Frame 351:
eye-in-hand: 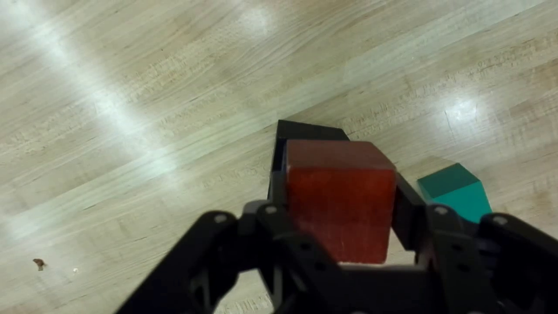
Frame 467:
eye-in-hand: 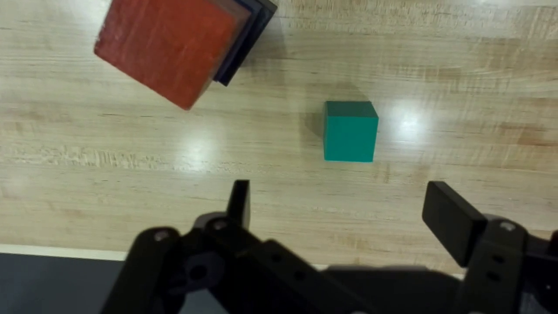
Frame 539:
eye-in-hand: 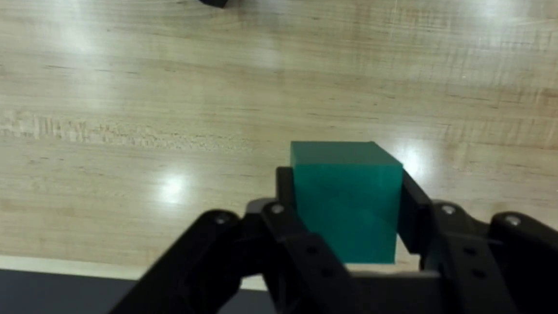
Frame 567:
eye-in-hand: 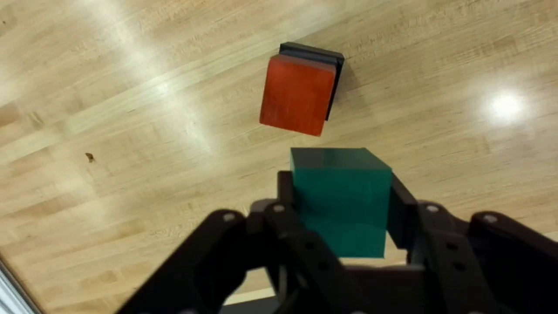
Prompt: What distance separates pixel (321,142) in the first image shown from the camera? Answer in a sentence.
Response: The estimated depth of pixel (321,142) in the first image shown from the camera is 18.3 centimetres.

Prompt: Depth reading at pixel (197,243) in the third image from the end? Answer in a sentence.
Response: Relative to the camera, pixel (197,243) in the third image from the end sits at a depth of 11.0 centimetres.

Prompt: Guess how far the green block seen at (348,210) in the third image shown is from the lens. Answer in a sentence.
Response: The distance from the camera to the green block seen at (348,210) in the third image shown is 14.8 centimetres.

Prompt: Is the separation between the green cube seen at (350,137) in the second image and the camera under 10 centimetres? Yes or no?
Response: No

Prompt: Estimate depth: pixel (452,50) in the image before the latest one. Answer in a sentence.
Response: From the lens, pixel (452,50) in the image before the latest one is about 28.5 centimetres away.

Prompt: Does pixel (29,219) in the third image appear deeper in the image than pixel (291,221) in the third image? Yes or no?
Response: Yes

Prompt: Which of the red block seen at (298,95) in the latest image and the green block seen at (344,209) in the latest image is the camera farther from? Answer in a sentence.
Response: Of the red block seen at (298,95) in the latest image and the green block seen at (344,209) in the latest image, the more remote from the camera is the red block.

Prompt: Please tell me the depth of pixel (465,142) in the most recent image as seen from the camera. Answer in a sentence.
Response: The depth of pixel (465,142) in the most recent image is 39.3 centimetres.

